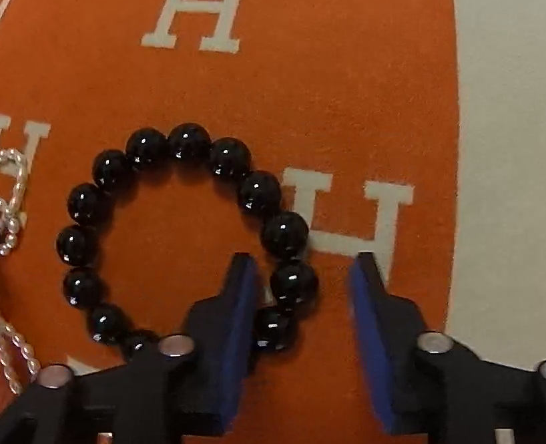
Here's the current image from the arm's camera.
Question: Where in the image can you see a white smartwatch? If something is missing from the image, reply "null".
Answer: null

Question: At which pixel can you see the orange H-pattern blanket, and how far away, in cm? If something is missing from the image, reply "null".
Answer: (283,56), 13.6 cm

